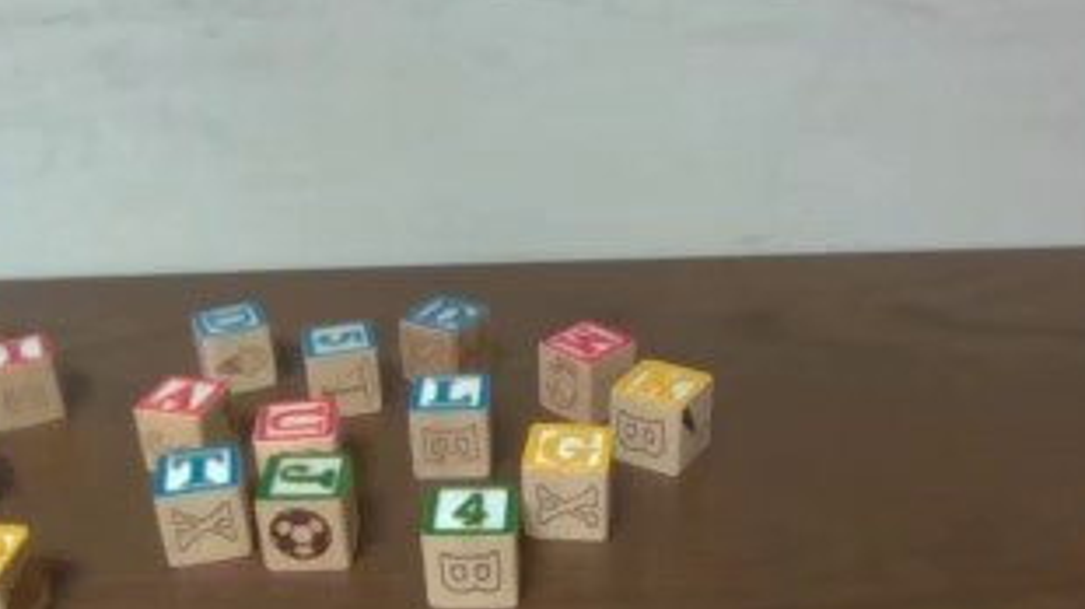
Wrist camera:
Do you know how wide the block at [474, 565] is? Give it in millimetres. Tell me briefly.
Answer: A grasp on the block at [474, 565] requires a jaw opening of about 29 millimetres.
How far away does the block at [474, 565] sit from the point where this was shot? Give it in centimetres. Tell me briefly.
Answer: The block at [474, 565] has a depth from the camera of 36.8 centimetres.
